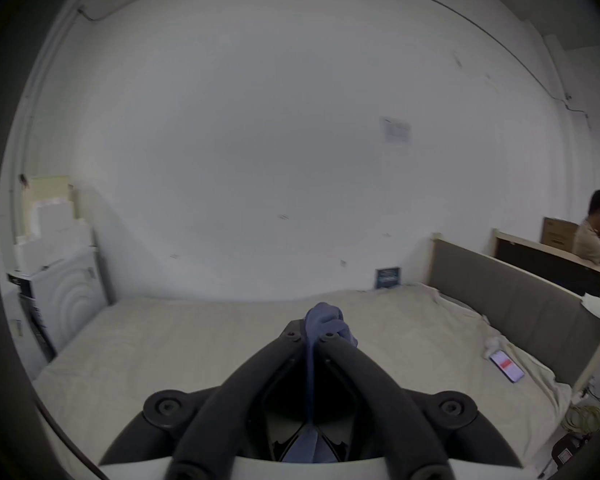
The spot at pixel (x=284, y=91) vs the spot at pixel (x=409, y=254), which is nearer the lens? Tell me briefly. The spot at pixel (x=284, y=91), by the look of it.
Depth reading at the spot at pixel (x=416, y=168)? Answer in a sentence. I'd estimate 106.8 cm.
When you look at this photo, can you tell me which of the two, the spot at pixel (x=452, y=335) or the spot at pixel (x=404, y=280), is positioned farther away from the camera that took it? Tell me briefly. The spot at pixel (x=404, y=280), I'd say.
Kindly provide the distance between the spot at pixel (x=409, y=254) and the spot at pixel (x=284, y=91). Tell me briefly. approx 122.3 cm
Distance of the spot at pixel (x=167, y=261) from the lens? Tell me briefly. About 105.6 cm from the camera.
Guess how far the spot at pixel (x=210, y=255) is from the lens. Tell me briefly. Estimated at 107.3 cm.
